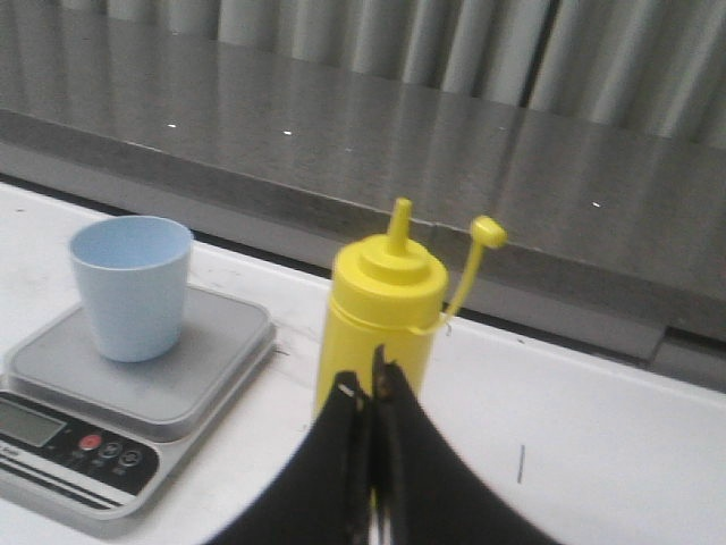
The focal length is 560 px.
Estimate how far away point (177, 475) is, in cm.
35.3
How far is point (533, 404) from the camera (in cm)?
46.4
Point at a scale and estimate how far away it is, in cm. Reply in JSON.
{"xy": [96, 430], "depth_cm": 35.4}
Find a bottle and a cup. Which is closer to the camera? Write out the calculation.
Bottle: pixel (389, 284), depth ≈ 28.5 cm
Cup: pixel (121, 258), depth ≈ 39.2 cm
Depths: 28.5 < 39.2
Closer to the camera: bottle
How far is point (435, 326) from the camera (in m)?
0.297
